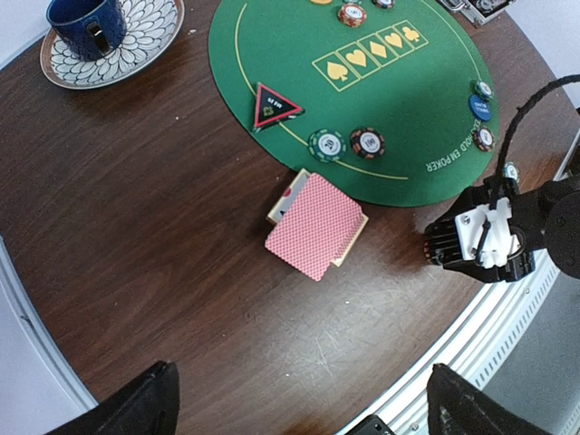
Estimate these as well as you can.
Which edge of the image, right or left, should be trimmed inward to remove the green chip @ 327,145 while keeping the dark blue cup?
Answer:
right
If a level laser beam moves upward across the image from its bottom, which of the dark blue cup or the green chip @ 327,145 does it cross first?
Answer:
the green chip
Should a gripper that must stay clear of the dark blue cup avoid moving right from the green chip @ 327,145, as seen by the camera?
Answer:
no
